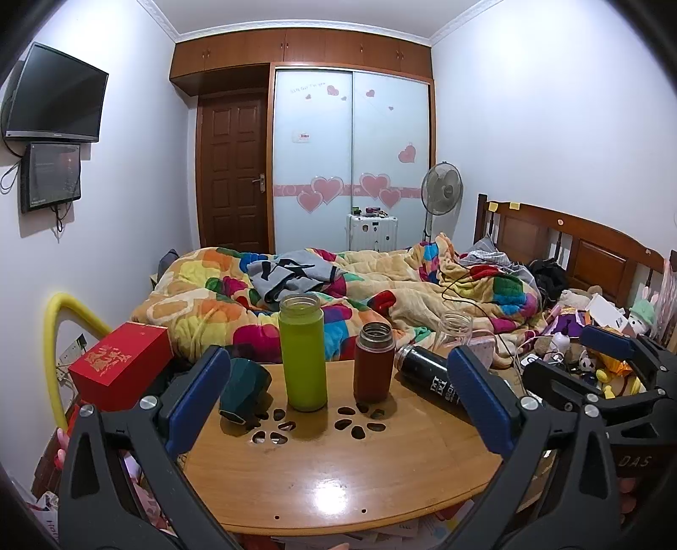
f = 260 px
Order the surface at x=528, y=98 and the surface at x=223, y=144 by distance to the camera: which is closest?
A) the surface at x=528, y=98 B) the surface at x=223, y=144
A
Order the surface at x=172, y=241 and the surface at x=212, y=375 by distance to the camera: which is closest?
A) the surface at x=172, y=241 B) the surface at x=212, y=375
B
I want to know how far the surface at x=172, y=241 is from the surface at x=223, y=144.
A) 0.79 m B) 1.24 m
B
